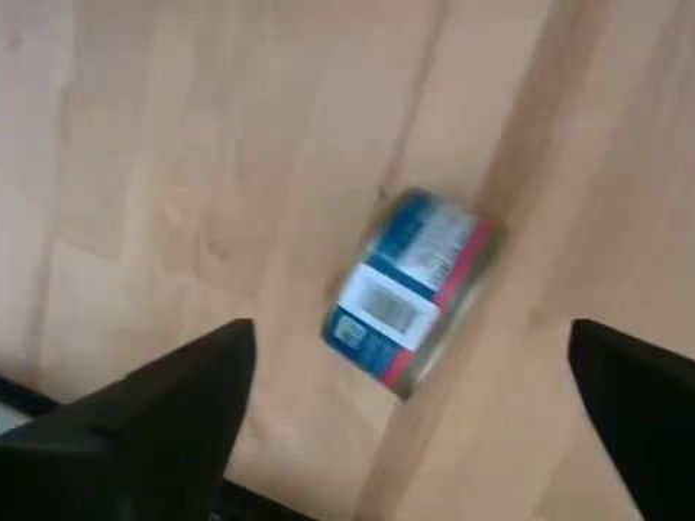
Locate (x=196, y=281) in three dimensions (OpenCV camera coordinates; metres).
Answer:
(-0.092, 0.013, 0.290)

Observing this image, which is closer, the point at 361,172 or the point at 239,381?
the point at 239,381

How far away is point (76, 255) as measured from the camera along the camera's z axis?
0.309m

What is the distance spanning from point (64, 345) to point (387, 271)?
26.6 centimetres

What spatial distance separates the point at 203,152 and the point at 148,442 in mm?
225

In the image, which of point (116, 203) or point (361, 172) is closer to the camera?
point (361, 172)

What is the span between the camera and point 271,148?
25.5 centimetres

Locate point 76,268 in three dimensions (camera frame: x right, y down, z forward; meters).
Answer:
(-0.177, 0.005, 0.312)

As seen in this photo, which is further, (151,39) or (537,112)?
(151,39)

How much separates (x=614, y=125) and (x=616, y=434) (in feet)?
0.562

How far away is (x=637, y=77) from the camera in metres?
0.203

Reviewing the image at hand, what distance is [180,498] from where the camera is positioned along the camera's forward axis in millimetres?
75

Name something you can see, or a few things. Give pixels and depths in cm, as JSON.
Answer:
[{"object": "blue-labelled tin", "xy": [404, 307], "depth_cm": 18.0}]

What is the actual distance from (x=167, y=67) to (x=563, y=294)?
0.245 meters

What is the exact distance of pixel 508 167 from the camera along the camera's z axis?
8.93 inches

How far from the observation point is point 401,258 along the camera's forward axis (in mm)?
181

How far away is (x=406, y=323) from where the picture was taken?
7.08 inches

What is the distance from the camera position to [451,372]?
0.868 ft
